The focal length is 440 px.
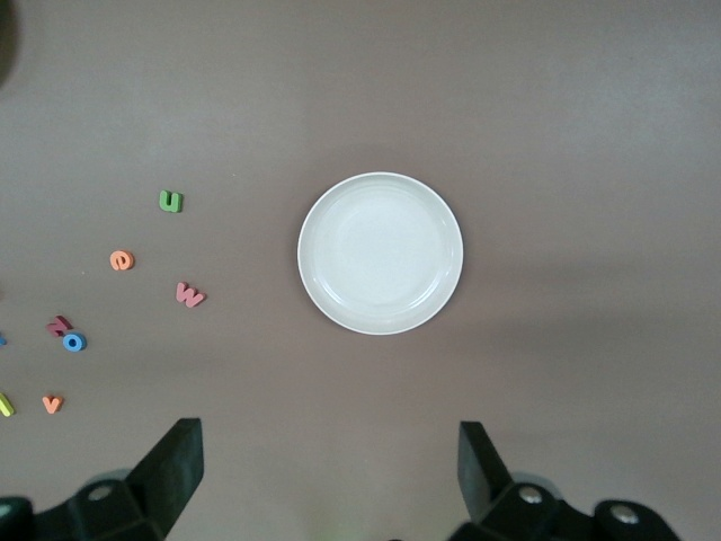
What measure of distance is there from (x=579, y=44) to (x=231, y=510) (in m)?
0.765

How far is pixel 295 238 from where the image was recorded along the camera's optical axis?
54.7 centimetres

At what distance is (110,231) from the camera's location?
551 millimetres

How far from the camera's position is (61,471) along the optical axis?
62.9 cm

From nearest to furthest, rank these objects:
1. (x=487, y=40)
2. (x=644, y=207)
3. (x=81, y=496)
(x=81, y=496) → (x=487, y=40) → (x=644, y=207)

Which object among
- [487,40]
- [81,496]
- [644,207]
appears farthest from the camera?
[644,207]

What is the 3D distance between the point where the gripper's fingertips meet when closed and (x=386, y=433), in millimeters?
469

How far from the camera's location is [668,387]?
0.575 metres

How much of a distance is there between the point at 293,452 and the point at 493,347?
1.030ft

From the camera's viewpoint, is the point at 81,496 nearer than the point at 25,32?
Yes

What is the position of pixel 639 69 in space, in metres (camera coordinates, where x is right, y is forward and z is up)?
(0.317, 0.496, 0.233)

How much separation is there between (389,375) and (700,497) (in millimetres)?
472

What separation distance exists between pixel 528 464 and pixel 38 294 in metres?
0.704

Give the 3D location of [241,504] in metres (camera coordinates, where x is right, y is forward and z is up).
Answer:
(-0.178, 0.633, -0.340)

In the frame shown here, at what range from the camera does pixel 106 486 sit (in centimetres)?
11.4

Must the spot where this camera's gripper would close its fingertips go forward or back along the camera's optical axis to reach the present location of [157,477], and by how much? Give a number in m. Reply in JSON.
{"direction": "back", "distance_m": 0.048}

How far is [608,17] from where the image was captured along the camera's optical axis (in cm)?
48.6

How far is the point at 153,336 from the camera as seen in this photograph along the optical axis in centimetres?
58.0

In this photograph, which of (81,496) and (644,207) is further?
(644,207)

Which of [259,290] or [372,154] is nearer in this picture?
[372,154]

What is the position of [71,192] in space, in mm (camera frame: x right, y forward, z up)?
(-366, 542, 100)

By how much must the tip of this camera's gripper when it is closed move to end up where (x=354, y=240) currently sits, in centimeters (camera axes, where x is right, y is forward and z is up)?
(0.0, 37.7, 9.9)

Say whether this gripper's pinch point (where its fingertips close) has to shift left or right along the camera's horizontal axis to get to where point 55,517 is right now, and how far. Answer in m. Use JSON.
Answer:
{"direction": "left", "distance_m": 0.062}

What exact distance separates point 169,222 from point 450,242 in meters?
0.350

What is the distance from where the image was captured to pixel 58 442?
61.9 cm

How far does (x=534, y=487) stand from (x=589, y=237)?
1.643ft

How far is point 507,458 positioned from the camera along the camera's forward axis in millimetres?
604
